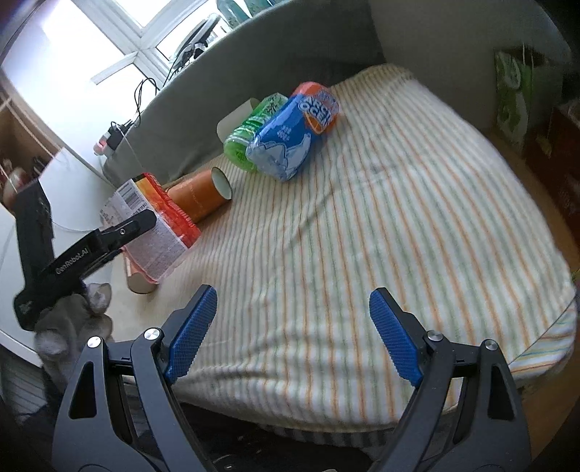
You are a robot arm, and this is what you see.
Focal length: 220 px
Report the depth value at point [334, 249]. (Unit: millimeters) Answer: It's 179 mm away.
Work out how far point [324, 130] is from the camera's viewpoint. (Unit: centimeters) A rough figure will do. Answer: 26 cm from the camera.
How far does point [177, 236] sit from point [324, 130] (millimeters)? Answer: 213 mm or so.
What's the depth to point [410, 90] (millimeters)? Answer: Its depth is about 224 mm.
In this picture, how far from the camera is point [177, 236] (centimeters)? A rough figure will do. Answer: 19 cm.
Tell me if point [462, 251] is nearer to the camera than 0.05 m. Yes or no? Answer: no
